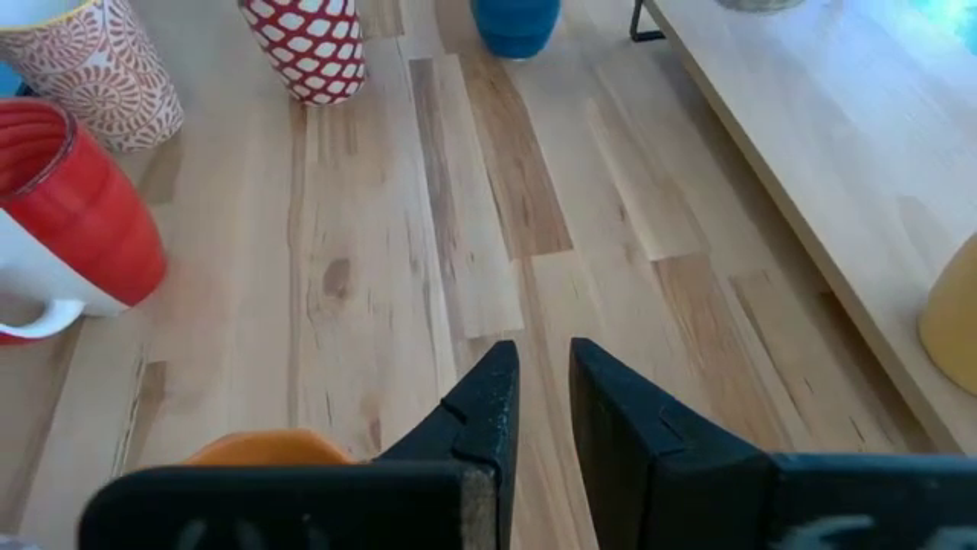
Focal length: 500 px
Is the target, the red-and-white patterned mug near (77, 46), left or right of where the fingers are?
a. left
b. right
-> a
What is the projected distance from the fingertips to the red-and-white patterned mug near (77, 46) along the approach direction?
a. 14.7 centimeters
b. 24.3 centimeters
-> b
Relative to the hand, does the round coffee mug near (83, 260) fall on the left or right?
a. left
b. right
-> a
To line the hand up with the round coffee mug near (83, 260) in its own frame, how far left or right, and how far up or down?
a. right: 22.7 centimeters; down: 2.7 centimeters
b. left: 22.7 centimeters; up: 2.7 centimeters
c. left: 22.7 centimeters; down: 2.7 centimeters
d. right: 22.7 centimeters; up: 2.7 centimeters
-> c
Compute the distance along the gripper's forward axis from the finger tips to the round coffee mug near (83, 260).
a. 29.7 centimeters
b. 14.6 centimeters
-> b
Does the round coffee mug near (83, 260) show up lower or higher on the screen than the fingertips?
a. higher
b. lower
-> a
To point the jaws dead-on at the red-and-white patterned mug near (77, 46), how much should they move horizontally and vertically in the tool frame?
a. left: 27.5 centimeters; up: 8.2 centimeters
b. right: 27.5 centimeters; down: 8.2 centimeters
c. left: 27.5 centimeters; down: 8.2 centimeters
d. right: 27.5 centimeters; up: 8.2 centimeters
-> a
